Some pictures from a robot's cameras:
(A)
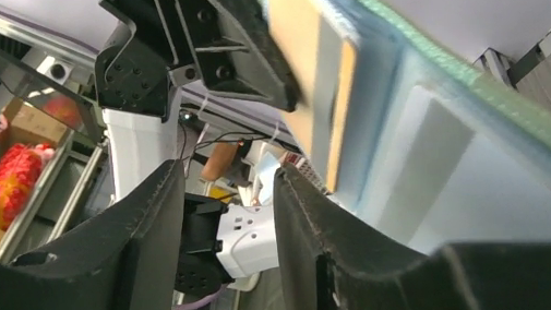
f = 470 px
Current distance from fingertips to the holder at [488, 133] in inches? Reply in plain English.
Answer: About 3 in.
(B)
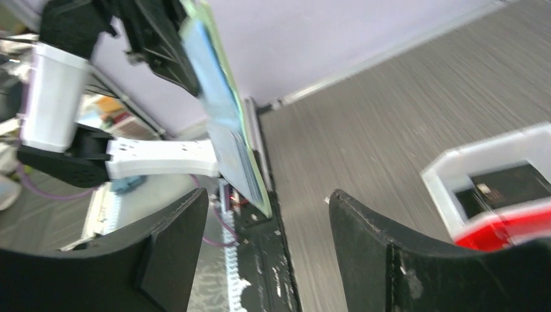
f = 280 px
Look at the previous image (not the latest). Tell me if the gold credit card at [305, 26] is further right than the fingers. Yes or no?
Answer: yes
